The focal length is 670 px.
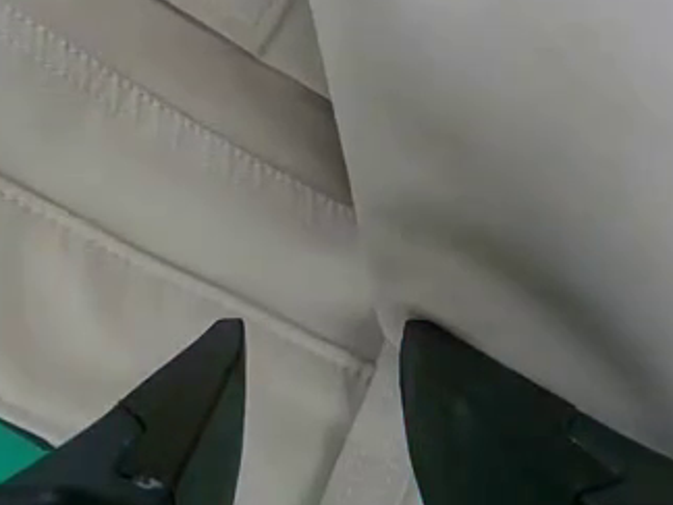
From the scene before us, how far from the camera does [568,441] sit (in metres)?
0.07

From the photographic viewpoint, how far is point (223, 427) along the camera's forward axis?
0.08 metres

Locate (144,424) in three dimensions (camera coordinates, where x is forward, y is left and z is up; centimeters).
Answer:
(6.8, 2.0, -1.8)

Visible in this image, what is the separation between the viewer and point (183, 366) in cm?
8.4

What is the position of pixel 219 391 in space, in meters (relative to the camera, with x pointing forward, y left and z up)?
(0.078, 0.014, -0.016)

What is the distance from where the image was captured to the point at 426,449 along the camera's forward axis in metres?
0.09

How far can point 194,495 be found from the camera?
0.216 feet

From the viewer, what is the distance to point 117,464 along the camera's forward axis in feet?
0.20

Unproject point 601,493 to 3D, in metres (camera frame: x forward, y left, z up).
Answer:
(0.061, -0.022, -0.020)

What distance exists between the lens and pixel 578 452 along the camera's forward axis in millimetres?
68

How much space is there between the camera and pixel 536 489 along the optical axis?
66 mm

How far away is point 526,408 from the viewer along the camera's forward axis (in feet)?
0.26
